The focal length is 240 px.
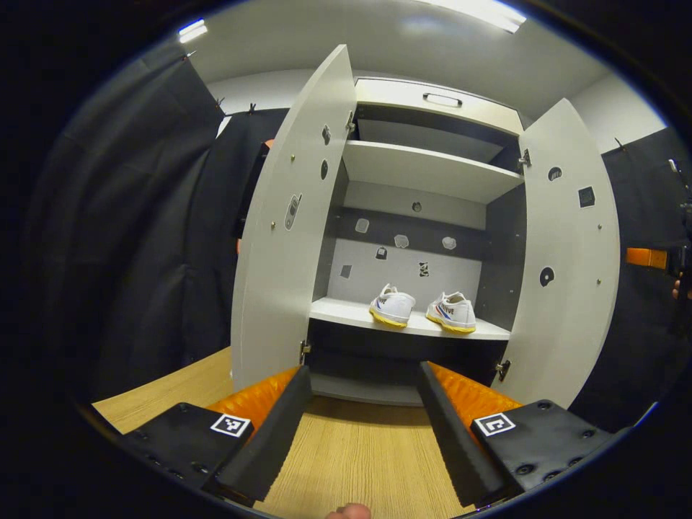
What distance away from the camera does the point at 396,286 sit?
722 millimetres

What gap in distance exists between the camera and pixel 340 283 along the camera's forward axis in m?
0.75

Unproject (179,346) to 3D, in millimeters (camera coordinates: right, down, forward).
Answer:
(-690, 393, 698)

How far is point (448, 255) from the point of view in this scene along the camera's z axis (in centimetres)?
69.6

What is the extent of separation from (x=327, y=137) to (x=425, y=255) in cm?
51.2

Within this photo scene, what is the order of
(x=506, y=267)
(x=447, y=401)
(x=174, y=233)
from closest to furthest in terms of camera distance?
(x=447, y=401), (x=506, y=267), (x=174, y=233)

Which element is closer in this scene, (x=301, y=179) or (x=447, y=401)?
(x=447, y=401)

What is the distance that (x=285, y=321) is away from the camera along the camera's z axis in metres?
0.33

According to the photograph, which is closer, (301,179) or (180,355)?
(301,179)

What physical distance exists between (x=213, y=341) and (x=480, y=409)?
3.476 feet

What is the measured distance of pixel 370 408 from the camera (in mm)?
554

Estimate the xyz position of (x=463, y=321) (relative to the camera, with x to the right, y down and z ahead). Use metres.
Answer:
(0.224, 0.136, 0.389)

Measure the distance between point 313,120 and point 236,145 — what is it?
2.731ft

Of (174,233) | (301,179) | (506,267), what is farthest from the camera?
(174,233)

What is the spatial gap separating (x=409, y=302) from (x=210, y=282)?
80.9 cm

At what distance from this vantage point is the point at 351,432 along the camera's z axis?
42.7 cm

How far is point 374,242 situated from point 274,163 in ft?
1.79

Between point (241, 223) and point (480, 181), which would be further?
point (241, 223)

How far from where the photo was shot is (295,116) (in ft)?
0.74

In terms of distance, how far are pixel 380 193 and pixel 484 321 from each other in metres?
0.57

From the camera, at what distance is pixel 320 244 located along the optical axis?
462 millimetres

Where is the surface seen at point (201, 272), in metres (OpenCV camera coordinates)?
(-0.594, 0.059, 0.811)

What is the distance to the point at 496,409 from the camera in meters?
0.07
